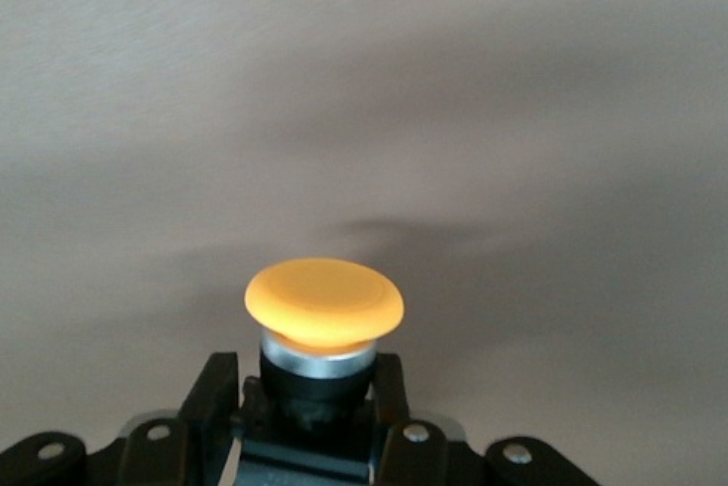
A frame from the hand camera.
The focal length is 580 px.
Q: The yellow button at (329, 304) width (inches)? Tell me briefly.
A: Side to side, the width of the yellow button at (329, 304) is about 1.5 inches.
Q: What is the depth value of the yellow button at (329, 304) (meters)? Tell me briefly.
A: The yellow button at (329, 304) sits 0.140 meters from the camera.
